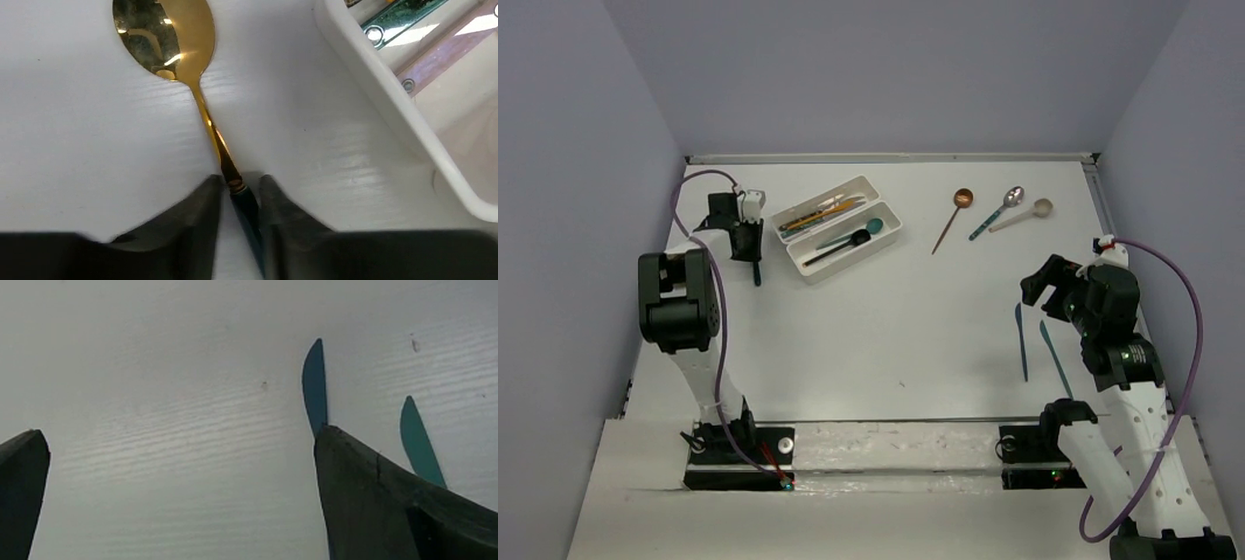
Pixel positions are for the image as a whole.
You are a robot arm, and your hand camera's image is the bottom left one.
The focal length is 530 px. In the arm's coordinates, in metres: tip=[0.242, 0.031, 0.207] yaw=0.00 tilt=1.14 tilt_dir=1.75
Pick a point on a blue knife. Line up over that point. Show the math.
Blue knife: at (314, 386)
Spot straight below the gripper: (308, 466)
Error right in the image: about 0.007 m
Error up in the image: about 0.048 m
Image right, in the arm's axes = (cos(yaw), sin(yaw)) = (cos(0.00), sin(0.00)) = (1.000, 0.000)
Image up, in the arm's axes = (-sin(yaw), cos(yaw)) = (0.000, 1.000)
Move = error right * image right + error up * image up = 0.007 * (1.000, 0.000) + 0.048 * (0.000, 1.000) = (0.007, 0.048) m
New position = tip + move = (0.242, 0.031) + (0.007, 0.048) = (0.249, 0.079) m
Length of the move = sqrt(0.007^2 + 0.048^2) = 0.049 m
Lined up already (within 0.02 m)? 0.049 >= 0.02, so no
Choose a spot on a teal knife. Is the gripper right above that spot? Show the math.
Teal knife: at (420, 444)
Spot straight below the gripper: (308, 466)
Error right in the image: about 0.065 m
Error up in the image: about 0.010 m
Image right, in the arm's axes = (cos(yaw), sin(yaw)) = (cos(0.00), sin(0.00)) = (1.000, 0.000)
Image up, in the arm's axes = (-sin(yaw), cos(yaw)) = (0.000, 1.000)
Move = error right * image right + error up * image up = 0.065 * (1.000, 0.000) + 0.010 * (0.000, 1.000) = (0.065, 0.010) m
New position = tip + move = (0.242, 0.031) + (0.065, 0.010) = (0.307, 0.041) m
Length of the move = sqrt(0.065^2 + 0.010^2) = 0.066 m
Lined up (within 0.02 m)? 0.066 >= 0.02, so no
